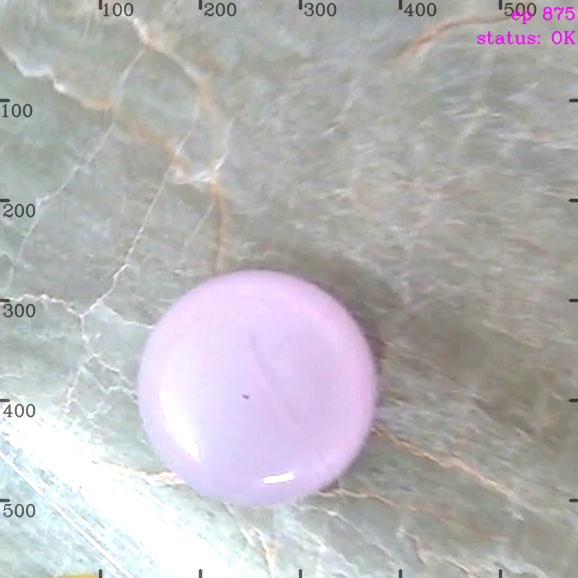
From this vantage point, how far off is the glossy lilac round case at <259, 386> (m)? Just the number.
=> 0.125
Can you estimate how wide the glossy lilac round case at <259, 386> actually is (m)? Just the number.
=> 0.048
